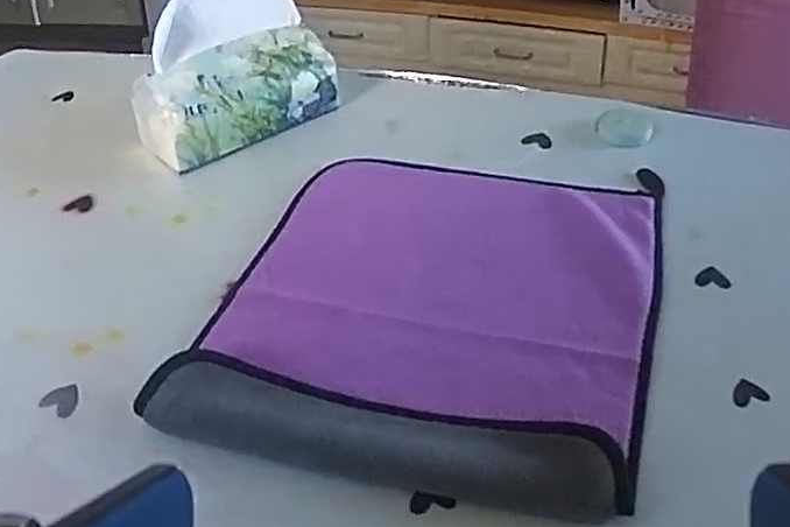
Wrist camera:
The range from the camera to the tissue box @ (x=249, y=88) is 73 centimetres.
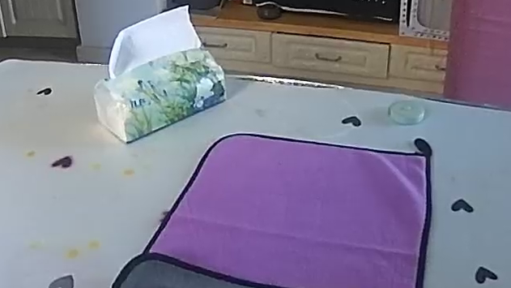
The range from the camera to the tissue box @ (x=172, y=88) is 82 centimetres.
